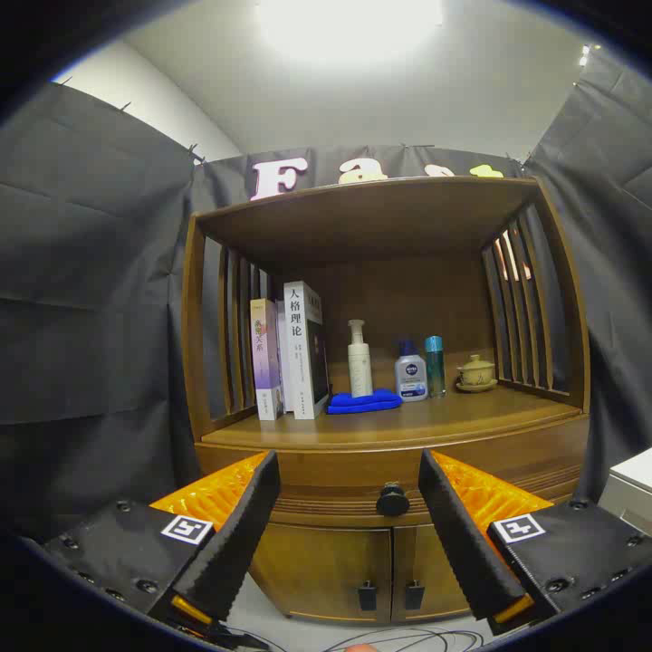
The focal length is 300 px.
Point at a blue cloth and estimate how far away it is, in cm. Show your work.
Position in the image: (381, 401)
Opposite edges: (328, 405), (399, 397)
Size in the image = √((399 - 328)² + (405 - 397)²) = 71 px
Actual size ≈ 12.7 cm
Depth = focal length × actual size / size in the image = 300 × 12.7 / 71 = 53.7 cm
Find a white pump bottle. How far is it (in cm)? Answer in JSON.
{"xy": [358, 349], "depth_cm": 57.9}
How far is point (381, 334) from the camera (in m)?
0.69
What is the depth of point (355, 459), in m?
0.32
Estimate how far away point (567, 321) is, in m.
0.34
